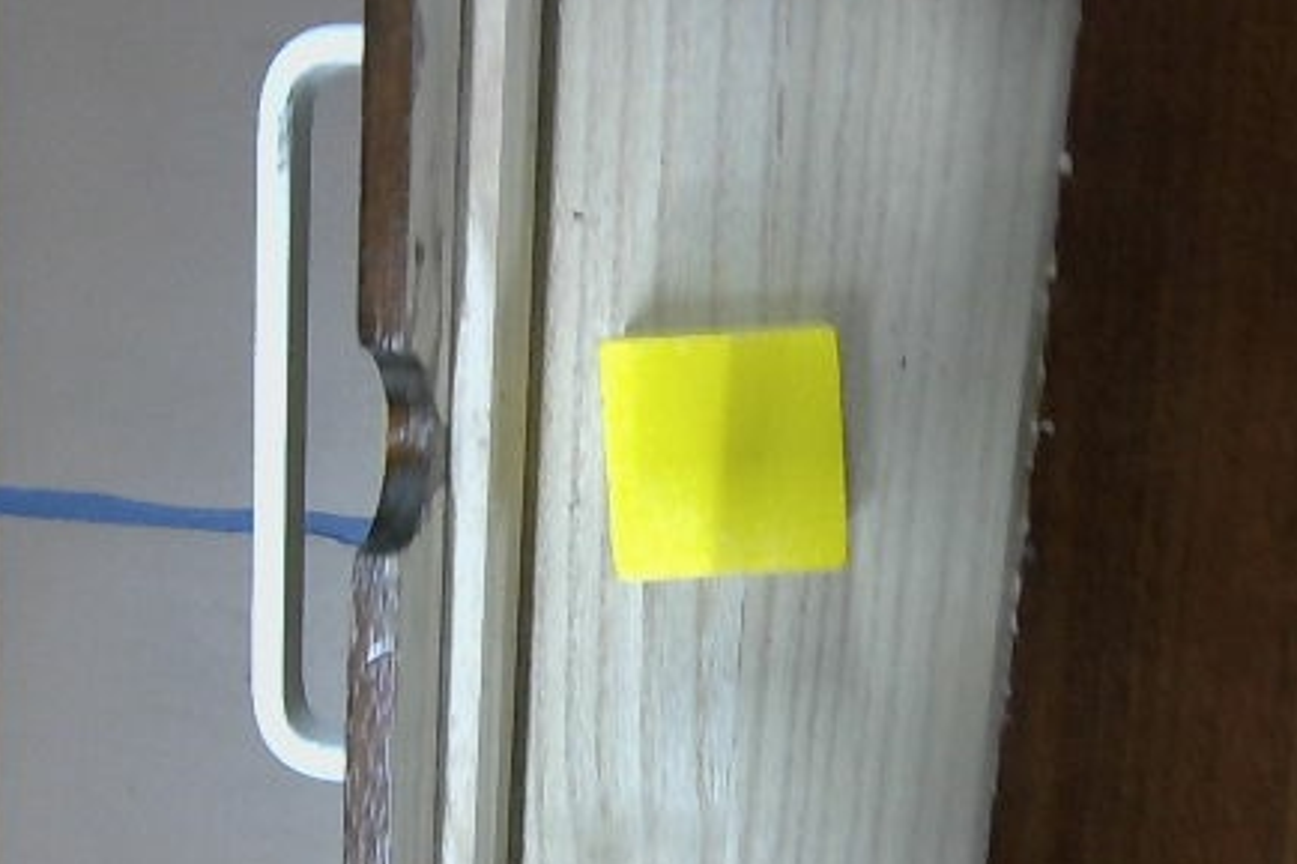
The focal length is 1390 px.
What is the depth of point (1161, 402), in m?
0.244
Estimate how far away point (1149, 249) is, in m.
0.240
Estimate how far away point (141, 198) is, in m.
0.448
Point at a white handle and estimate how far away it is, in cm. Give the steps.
Pixel: (330, 49)
Edges: (291, 766), (312, 27)
Span in pixels = √((312 − 291)² + (766 − 27)²) = 739 px
Actual span ≈ 16.2 cm
Distance from the camera = focal length × actual span / span in pixels = 1390 × 16.2 / 739 = 30.5 cm
